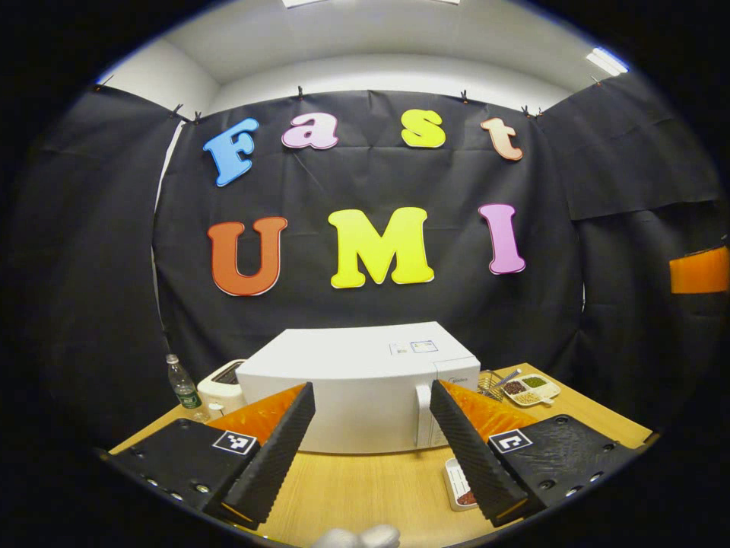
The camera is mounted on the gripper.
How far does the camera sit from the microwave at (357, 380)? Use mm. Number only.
318

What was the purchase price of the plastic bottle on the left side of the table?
The price cannot be determined from the photo.

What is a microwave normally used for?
A microwave is normally used for heating or cooking food.

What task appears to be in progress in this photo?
The gripper appears to be approaching the white appliance on the table, possibly to manipulate its handle.

